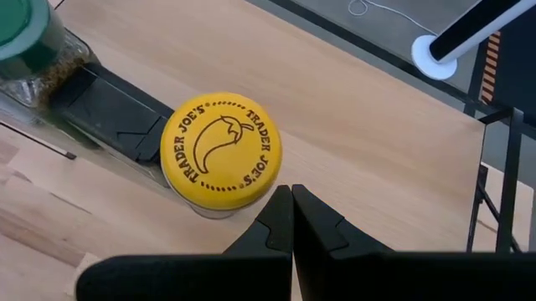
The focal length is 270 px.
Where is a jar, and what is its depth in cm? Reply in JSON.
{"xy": [220, 142], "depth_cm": 10.8}
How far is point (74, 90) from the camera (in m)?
0.13
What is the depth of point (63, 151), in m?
0.33
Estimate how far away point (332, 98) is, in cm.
25.3
